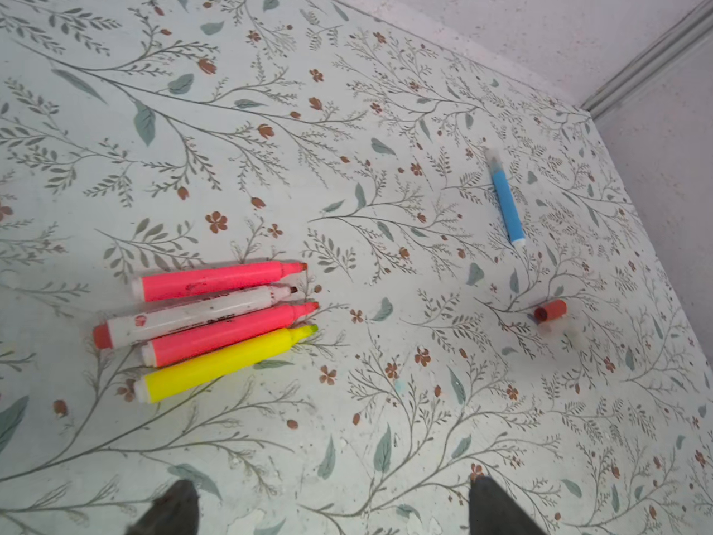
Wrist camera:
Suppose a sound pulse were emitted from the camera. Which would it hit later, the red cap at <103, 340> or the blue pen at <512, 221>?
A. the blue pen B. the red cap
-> A
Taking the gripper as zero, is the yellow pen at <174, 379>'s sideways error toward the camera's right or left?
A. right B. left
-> B
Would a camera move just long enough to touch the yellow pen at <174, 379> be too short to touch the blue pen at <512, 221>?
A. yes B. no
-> A
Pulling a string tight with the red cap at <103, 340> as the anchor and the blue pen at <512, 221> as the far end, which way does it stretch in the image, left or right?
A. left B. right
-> B
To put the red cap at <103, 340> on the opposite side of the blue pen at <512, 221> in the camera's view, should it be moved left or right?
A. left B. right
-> B
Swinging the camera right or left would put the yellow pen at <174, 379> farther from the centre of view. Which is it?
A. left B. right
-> B
